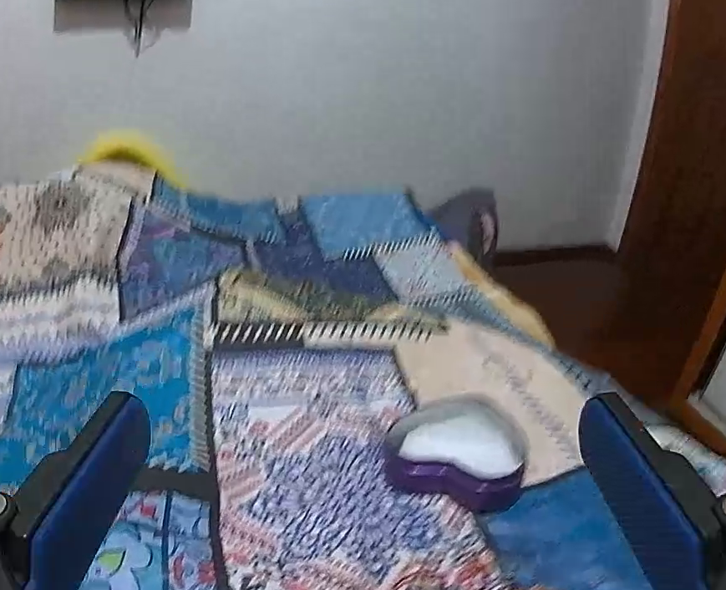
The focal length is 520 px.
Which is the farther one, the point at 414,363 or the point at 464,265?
the point at 464,265

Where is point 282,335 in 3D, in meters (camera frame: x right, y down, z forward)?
(-0.075, 0.038, 0.475)

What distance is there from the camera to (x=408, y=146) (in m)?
1.722

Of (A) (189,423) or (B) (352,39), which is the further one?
(B) (352,39)

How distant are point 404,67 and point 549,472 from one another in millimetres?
1501

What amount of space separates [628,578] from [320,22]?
156.3cm

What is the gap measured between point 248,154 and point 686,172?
1.736 metres

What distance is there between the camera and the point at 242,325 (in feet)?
1.562

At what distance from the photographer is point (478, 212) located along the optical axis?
1646 millimetres

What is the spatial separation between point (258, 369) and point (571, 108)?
6.224 ft

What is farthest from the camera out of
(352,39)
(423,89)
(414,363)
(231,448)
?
(423,89)

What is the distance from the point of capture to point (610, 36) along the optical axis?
1.765 meters

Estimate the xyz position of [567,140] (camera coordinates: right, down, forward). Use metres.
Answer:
(0.854, -0.628, 1.946)

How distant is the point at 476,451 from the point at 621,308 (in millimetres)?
1883

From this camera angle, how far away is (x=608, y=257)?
2278mm

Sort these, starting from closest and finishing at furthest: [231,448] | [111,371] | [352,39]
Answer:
[231,448]
[111,371]
[352,39]

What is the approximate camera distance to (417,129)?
1.700 meters

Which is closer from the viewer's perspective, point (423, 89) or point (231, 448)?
point (231, 448)

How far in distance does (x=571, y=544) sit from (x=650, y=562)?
25.9 cm

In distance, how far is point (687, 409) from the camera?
1.232 meters

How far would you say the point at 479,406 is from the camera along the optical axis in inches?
15.44

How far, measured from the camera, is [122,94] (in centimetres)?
132.1

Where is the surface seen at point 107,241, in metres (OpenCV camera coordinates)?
(-0.341, -0.066, 0.624)
